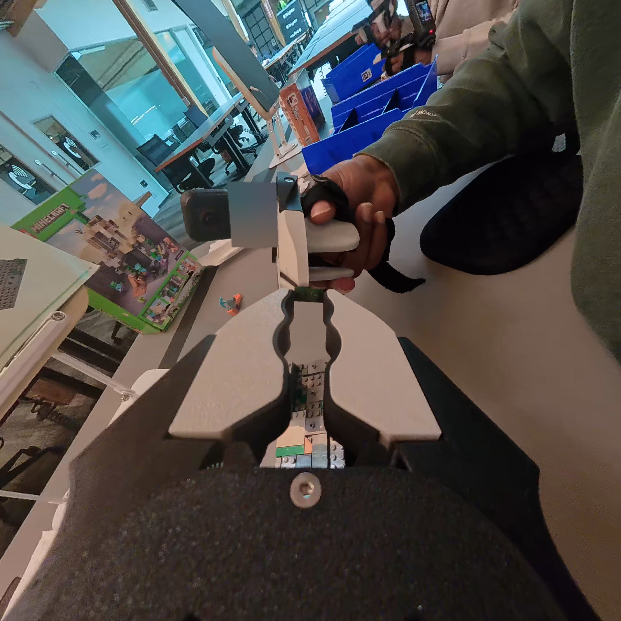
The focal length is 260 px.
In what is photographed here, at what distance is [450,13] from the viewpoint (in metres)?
0.695

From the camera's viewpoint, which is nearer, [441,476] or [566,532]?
[441,476]

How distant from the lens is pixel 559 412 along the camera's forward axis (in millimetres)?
181

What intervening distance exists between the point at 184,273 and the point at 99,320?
10.940 ft

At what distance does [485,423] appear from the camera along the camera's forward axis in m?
0.066

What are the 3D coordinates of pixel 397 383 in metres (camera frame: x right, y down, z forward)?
(0.026, 0.021, 0.077)

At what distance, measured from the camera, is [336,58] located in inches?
85.16

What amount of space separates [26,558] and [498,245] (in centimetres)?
68.2

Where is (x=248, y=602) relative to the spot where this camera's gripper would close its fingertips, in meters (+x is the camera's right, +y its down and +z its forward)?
(-0.007, 0.051, -0.107)

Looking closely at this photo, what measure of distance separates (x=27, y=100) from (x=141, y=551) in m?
6.618

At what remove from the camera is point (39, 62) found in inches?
162.52

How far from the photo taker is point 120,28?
15.077 feet

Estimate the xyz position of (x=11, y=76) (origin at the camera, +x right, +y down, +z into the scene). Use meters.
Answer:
(-4.375, -3.415, 3.808)

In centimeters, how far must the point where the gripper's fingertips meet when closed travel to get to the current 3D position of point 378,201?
15.8

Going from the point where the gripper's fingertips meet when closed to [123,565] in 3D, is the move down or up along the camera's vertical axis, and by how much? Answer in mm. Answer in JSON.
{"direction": "down", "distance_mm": 48}

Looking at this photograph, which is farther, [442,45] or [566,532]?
[442,45]

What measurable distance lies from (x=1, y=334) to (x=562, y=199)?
598mm

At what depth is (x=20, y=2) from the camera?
11.732 feet

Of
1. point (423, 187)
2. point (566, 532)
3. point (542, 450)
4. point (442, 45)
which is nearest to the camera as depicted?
point (566, 532)

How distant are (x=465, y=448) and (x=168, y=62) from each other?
6.149m

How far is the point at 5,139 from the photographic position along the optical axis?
3673mm

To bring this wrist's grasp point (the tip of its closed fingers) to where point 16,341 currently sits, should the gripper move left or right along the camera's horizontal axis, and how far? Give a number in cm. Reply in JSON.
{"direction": "left", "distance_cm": 31.9}

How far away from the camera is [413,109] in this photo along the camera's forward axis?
0.918 feet

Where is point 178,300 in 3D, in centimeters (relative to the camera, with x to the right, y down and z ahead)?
(-28.7, -2.2, 56.7)

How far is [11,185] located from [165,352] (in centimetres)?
542.5

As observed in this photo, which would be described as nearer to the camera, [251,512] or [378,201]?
[251,512]

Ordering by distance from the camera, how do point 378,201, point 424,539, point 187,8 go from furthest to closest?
point 187,8 > point 378,201 > point 424,539
